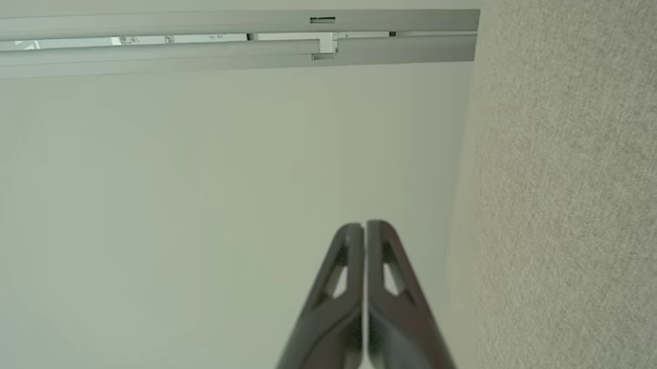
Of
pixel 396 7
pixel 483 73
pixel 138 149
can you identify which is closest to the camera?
pixel 483 73

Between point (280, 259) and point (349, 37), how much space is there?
0.423 meters

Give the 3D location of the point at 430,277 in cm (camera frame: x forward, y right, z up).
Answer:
(91.4, 20.1, -18.5)

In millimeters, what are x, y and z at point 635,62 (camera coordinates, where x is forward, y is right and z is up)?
(181, 122, 49)

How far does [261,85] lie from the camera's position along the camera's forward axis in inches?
27.90

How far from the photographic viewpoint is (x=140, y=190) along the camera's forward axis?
794 millimetres

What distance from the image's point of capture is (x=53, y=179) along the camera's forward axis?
2.550 ft

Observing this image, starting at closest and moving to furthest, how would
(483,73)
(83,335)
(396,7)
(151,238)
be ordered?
1. (483,73)
2. (396,7)
3. (151,238)
4. (83,335)

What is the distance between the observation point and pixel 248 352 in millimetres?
1011

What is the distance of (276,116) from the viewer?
734mm

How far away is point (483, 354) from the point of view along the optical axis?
0.360 meters

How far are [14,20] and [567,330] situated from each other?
29.51 inches

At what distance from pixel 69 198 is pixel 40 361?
1.479ft

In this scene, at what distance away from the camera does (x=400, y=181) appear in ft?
2.630

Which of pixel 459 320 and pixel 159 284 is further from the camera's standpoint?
pixel 159 284

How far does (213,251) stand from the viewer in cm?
86.5

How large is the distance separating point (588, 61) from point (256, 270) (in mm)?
760

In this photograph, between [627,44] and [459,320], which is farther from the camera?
[459,320]

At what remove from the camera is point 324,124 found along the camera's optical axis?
745 mm

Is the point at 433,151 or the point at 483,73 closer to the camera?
the point at 483,73

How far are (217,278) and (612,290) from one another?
0.791 metres

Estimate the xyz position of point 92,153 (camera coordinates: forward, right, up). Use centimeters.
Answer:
(75.6, -37.6, 4.9)

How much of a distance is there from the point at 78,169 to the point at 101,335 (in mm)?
395
